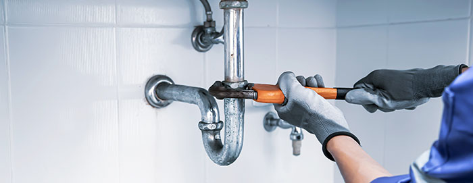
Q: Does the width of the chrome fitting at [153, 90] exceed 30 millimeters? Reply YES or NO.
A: YES
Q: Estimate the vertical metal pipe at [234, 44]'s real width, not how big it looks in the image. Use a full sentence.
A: The width of the vertical metal pipe at [234, 44] is 31 millimeters.
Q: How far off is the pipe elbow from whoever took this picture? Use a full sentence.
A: The pipe elbow has a depth from the camera of 1124 millimeters.
